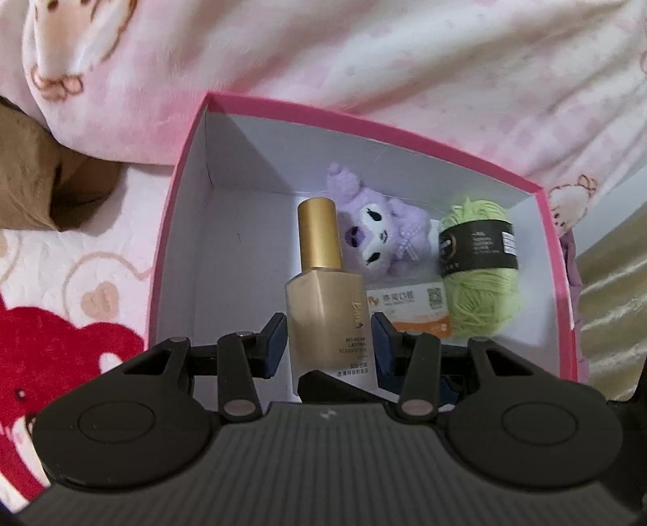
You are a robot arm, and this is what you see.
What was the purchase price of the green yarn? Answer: The photograph does not reveal its price.
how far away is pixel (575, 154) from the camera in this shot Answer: 20.8 cm
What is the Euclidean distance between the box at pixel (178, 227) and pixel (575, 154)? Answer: 33.3 cm
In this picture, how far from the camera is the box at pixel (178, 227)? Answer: 13.7 cm
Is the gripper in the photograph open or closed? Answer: Open, with its jaws apart.
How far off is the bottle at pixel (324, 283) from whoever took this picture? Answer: 14.9 cm
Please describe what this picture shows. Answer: A black gripper is positioned over a pink-edged box with a white interior, which holds a gold-capped bottle, a purple plush toy, a ball of light green yarn and a small white and orange item, with patterned fabrics around it.
